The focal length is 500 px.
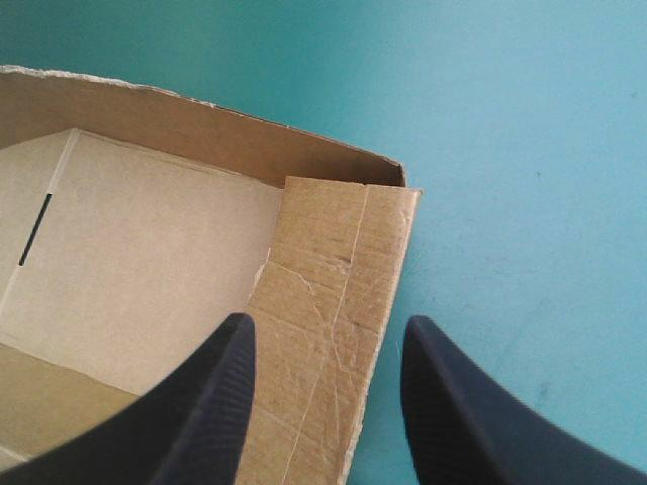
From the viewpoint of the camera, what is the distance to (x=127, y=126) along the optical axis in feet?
1.164

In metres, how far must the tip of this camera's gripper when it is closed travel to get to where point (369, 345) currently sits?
0.111

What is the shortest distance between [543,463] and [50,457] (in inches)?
2.47

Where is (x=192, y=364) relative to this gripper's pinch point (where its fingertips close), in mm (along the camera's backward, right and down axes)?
(30, -25, -5)

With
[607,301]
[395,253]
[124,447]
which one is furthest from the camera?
[607,301]

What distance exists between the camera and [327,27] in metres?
0.391

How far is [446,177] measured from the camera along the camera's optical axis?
356 millimetres

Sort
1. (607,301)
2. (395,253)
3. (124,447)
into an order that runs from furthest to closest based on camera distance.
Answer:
(607,301) > (395,253) > (124,447)

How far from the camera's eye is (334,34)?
0.389 meters

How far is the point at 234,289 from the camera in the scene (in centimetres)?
35.7

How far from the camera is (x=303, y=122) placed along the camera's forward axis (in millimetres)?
379

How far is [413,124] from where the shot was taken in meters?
0.366

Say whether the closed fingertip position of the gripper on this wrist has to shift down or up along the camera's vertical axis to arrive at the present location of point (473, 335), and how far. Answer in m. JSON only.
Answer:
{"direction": "down", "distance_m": 0.046}

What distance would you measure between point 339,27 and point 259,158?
0.446 ft

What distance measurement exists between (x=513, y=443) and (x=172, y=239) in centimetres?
33.0

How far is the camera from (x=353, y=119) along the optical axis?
37.4cm

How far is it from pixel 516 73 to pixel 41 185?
0.368m

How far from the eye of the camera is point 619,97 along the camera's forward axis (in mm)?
350

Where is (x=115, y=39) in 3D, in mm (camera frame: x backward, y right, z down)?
(-414, -170, -147)

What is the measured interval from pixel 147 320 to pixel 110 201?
96 millimetres

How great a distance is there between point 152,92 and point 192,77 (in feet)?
0.396

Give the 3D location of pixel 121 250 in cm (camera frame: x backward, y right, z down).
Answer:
(-37.3, -14.9, 2.3)

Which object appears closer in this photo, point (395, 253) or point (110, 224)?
point (395, 253)

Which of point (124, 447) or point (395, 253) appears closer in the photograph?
point (124, 447)

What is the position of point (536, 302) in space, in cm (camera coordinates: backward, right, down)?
(-33.2, 14.1, 5.5)

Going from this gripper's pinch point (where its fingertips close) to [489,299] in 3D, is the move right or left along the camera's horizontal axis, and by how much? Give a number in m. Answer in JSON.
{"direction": "right", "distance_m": 0.111}
